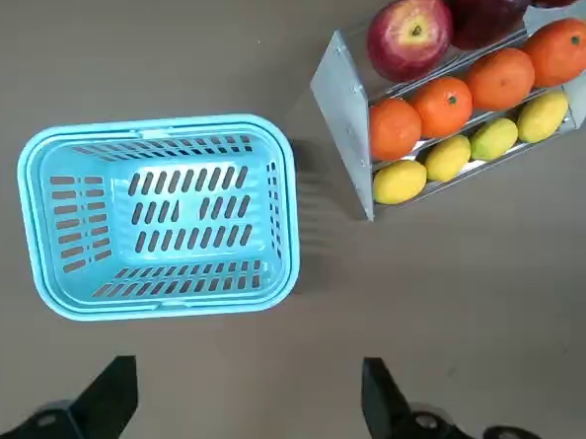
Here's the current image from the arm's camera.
Operator: Q: in the gripper's frame, how should the end effector translate to align with the apple seen at (409, 36)?
[A] 13.2 cm right / 21.2 cm down [B] 13.2 cm right / 21.2 cm up [C] 13.2 cm left / 21.2 cm down [D] 13.2 cm left / 21.2 cm up
Robot: [B] 13.2 cm right / 21.2 cm up
Operator: How much does the wrist need to advance for the fingertips to be even with the apple seen at (409, 36)?
[A] 14.1 cm [B] 22.6 cm
Robot: [B] 22.6 cm
